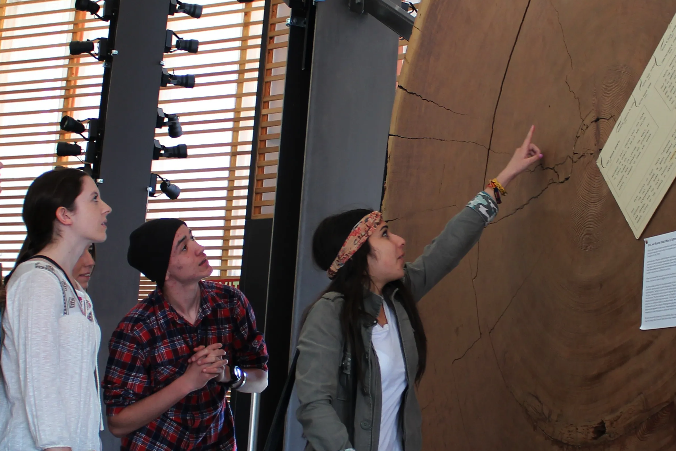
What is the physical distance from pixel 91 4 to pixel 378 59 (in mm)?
2390

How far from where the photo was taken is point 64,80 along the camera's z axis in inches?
296

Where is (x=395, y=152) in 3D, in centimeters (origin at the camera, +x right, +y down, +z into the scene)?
(11, -13, 184)

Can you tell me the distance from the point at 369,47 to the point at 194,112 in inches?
141

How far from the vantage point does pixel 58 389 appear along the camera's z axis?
6.17ft

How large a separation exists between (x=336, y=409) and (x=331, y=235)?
0.34 metres

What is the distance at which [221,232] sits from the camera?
638 centimetres

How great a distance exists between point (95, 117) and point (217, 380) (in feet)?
14.3

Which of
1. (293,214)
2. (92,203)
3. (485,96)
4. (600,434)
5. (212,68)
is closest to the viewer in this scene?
(600,434)

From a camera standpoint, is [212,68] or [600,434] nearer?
[600,434]

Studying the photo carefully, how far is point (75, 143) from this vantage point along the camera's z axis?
5207mm

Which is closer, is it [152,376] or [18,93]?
[152,376]

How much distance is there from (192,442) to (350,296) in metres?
1.07

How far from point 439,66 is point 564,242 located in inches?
21.3

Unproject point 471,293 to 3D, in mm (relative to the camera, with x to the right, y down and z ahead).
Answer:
(207, 105, 1564)

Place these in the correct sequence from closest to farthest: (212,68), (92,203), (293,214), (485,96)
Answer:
(485,96) → (92,203) → (293,214) → (212,68)

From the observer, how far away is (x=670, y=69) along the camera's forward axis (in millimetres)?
1061

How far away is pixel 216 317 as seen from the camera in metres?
2.77

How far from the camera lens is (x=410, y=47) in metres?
1.81

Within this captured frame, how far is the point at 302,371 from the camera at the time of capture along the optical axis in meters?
1.73

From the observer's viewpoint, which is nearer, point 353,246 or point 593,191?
point 593,191

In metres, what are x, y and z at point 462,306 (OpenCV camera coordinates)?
(0.20, 0.13, 1.59)

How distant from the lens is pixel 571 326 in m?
1.19
